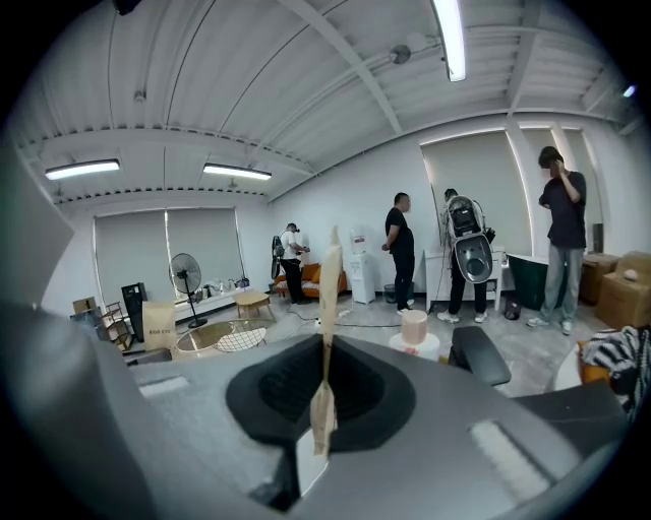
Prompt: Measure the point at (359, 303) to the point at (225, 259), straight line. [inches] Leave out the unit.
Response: 136.9

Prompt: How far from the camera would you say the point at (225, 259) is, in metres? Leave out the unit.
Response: 3.601

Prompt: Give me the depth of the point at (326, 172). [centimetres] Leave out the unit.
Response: 314.4

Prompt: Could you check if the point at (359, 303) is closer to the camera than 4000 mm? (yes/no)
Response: Yes

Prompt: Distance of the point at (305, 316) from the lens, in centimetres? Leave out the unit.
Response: 247.2

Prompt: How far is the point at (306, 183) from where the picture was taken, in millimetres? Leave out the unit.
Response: 3520

